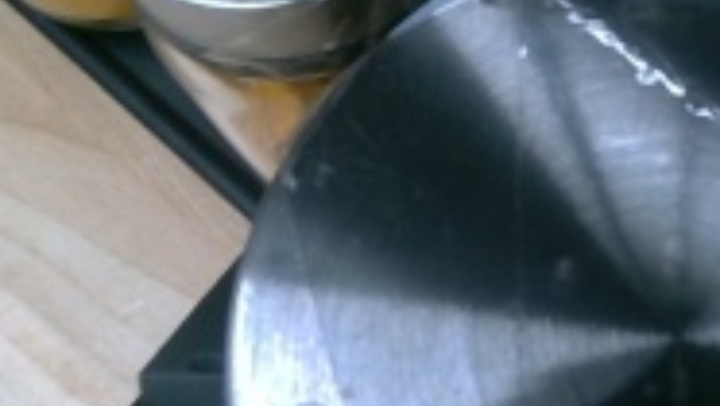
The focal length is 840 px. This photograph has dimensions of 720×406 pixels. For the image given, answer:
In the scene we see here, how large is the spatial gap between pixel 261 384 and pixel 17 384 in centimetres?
19.0

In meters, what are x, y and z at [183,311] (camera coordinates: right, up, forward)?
(-0.046, -0.030, 0.241)

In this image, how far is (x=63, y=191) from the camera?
0.257 m

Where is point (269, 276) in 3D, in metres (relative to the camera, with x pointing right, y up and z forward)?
(-0.008, -0.007, 0.077)

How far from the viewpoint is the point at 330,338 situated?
0.073 m

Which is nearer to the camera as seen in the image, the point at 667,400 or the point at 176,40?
the point at 667,400

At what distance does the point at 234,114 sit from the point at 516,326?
10.2 cm

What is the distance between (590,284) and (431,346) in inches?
0.56

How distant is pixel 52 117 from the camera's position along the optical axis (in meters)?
0.264

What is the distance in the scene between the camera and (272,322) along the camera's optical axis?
0.246ft

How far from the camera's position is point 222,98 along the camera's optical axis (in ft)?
0.509

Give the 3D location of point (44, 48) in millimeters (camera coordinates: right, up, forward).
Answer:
(-92, 46, 272)

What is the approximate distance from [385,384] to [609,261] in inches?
0.84

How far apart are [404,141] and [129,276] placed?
18.4 centimetres

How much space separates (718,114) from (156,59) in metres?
0.203

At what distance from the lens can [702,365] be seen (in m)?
0.063

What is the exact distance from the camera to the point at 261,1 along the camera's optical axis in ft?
0.411

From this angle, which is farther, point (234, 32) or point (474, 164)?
point (234, 32)

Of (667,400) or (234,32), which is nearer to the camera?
(667,400)

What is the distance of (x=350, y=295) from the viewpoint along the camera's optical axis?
0.073 m

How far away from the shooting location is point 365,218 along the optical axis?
0.075 metres
